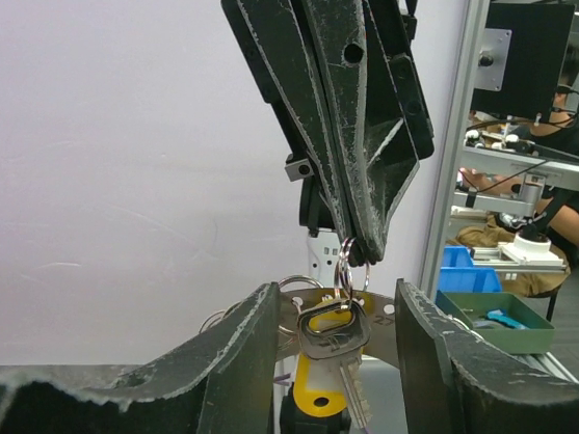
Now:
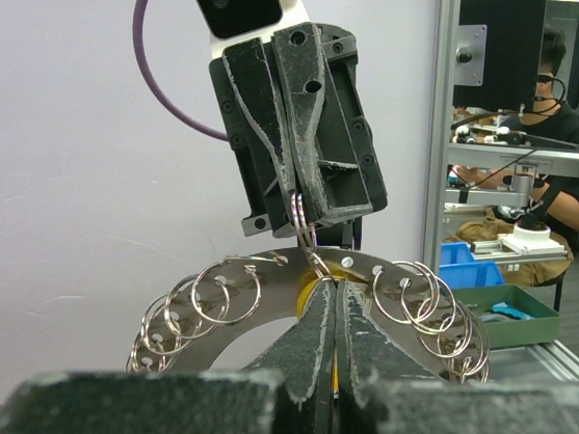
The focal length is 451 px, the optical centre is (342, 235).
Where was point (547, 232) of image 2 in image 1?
[547, 244]
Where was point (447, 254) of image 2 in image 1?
[448, 257]
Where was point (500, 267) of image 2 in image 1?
[498, 274]
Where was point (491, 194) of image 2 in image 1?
[498, 201]
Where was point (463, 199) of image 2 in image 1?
[469, 203]
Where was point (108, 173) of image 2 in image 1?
[117, 143]
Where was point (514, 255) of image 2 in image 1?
[512, 264]
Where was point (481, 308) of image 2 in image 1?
[476, 314]
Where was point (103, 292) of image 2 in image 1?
[101, 262]
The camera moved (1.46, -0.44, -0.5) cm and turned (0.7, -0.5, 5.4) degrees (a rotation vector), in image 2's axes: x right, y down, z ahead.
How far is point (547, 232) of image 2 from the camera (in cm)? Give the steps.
In image 1: (547, 244)
Lens distortion: small
With the camera's turn undone = (547, 244) rotated by (-0.7, 0.5, -5.4) degrees = (552, 230)
Parallax in x = 552 - 547 = 5 px, too small to triangulate
Depth ≈ 141.5 cm
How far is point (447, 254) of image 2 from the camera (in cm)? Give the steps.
In image 1: (448, 257)
Lens distortion: small
With the camera's turn undone = (448, 257) rotated by (-0.7, 0.5, -5.4) degrees = (454, 252)
Parallax in x = 454 - 447 = 7 px, too small to triangulate
Depth ≈ 117.8 cm
